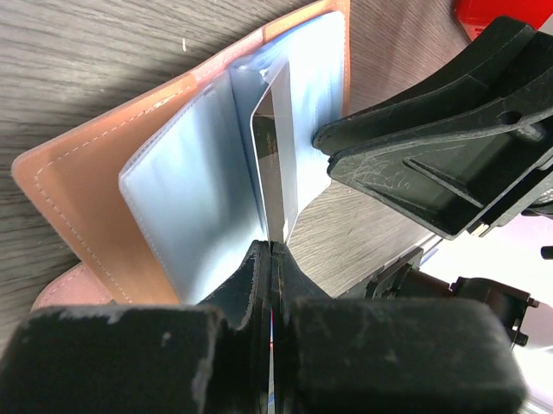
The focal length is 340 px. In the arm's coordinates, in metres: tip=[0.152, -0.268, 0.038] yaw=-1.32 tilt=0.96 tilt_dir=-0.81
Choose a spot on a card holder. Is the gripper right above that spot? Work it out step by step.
Card holder: pixel (191, 185)
Where the gripper would land: (239, 236)
Error right in the image ≈ -0.025 m
Error up in the image ≈ 0.035 m
Image right, in the arm's axes = (cos(yaw), sin(yaw)) = (cos(-1.32), sin(-1.32)) = (0.248, -0.969)
Image up, in the arm's axes = (-sin(yaw), cos(yaw)) = (0.969, 0.248)
Move = error right × image right + error up × image up = -0.025 × (0.248, -0.969) + 0.035 × (0.969, 0.248) = (0.028, 0.033) m
Target = tip + move = (0.152, -0.268) + (0.028, 0.033) = (0.180, -0.235) m
Length of the move = √(0.028² + 0.033²) = 0.043 m
Lined up (within 0.02 m)? 0.043 ≥ 0.02, so no
